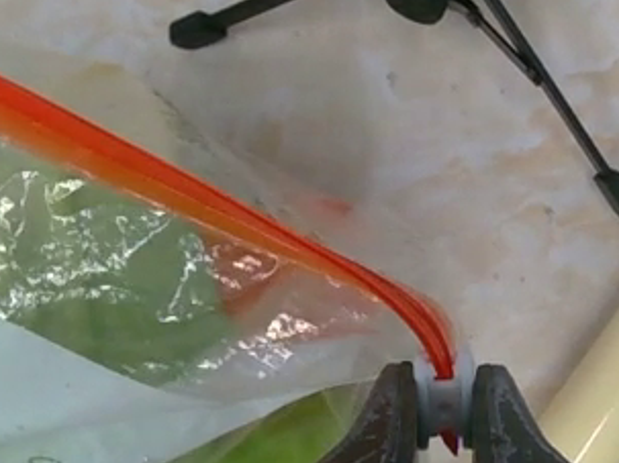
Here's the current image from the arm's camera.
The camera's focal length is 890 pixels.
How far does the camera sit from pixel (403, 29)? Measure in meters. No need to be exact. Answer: 0.36 meters.
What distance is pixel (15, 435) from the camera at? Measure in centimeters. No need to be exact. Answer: 17 centimeters.
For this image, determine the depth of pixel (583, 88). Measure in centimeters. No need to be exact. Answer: 34 centimeters.
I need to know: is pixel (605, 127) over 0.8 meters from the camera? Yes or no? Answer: No.
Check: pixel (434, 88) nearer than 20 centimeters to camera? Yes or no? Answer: No.
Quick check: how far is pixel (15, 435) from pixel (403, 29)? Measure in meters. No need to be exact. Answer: 0.25 meters.
